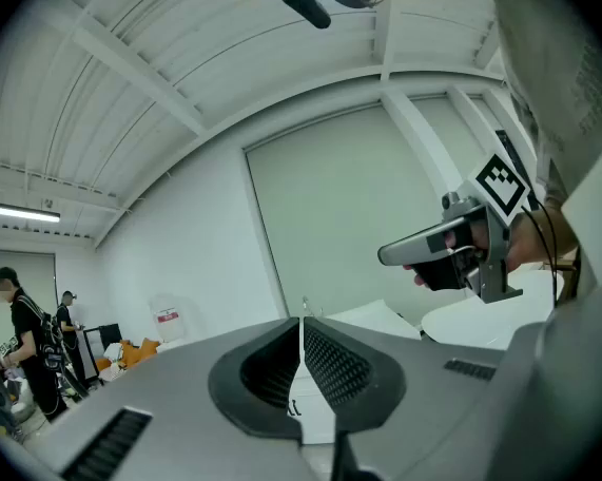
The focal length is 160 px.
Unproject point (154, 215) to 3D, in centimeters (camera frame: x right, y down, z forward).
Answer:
(-186.9, -32.2, 160.0)

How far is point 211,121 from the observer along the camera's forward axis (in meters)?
1.263

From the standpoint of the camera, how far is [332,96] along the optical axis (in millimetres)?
1215

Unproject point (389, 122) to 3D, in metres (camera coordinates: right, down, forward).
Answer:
(0.887, -1.186, 1.267)

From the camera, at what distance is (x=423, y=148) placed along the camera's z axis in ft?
3.490

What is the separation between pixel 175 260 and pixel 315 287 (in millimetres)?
1477

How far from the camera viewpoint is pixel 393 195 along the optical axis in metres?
1.209

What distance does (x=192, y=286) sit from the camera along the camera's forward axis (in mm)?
1351

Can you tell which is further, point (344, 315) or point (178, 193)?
point (178, 193)

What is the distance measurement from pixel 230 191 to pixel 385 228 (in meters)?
1.373

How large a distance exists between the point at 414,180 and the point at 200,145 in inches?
83.46

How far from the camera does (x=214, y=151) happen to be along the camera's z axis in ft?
4.756

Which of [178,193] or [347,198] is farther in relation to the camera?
[178,193]

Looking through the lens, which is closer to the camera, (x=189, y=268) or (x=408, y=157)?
(x=408, y=157)

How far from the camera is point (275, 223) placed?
1393 mm

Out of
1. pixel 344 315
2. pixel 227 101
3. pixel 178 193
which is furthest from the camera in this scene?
pixel 178 193

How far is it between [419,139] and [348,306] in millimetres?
1559

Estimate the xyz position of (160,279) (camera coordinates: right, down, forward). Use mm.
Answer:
(-1636, 446, 1477)

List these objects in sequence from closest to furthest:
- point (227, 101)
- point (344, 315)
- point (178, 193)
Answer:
1. point (344, 315)
2. point (227, 101)
3. point (178, 193)

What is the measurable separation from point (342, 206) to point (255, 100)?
1269 millimetres

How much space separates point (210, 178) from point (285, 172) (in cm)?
75.9

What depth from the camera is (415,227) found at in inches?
45.17

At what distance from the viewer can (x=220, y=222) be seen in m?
1.332
